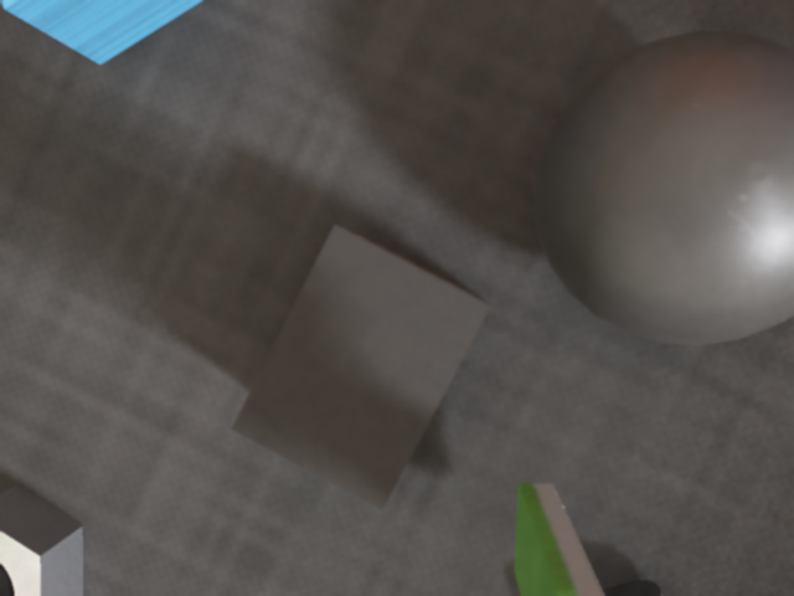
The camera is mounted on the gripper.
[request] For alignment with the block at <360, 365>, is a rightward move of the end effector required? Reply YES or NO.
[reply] YES
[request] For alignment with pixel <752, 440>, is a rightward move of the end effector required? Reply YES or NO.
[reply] YES
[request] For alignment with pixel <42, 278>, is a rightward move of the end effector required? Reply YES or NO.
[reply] NO
